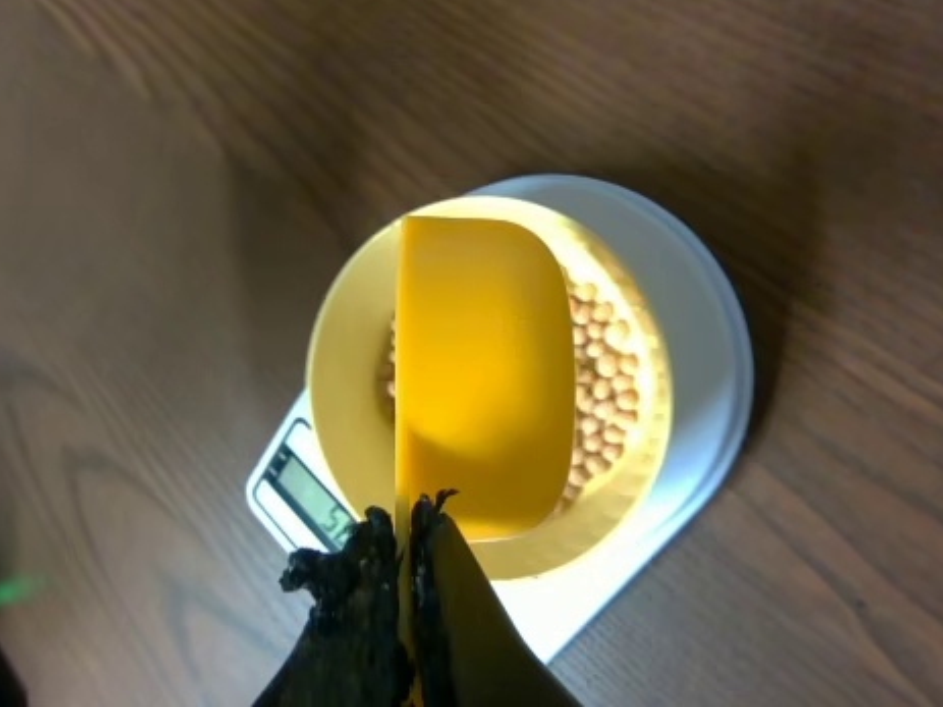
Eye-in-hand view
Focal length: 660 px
I'm wondering whether the bright yellow scoop is less wide than 2.2 inches. Format: JSON
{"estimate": true}
Which is at a greater distance from the camera, the pale yellow bowl or the bright yellow scoop? Format: JSON
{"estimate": "pale yellow bowl"}
Can u tell how long the bright yellow scoop is
Measure in inches. Round it. Format: JSON
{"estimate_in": 2}
